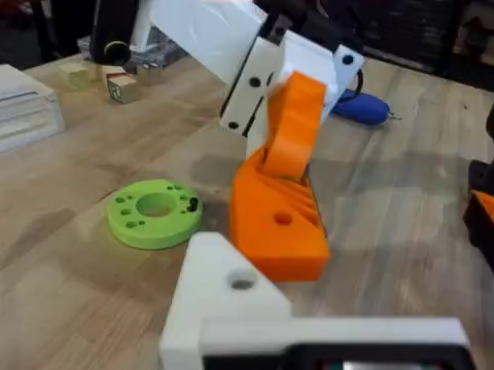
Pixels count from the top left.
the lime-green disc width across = 85 mm
